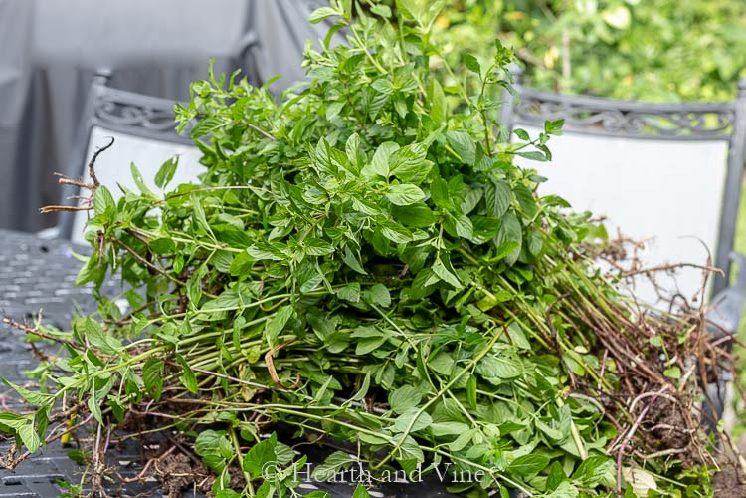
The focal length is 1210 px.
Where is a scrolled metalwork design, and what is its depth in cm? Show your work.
Location: (628, 117)
Edge pixels: (514, 109), (733, 124)
Size in the image = √((733 - 514)² + (124 - 109)²) = 220 px
True size ≈ 48.0 cm
Distance = focal length · true size / size in the image = 1210 · 48.0 / 220 = 264.0 cm
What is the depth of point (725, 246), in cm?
249.3
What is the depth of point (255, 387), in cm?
148.7
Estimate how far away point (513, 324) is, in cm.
151.4
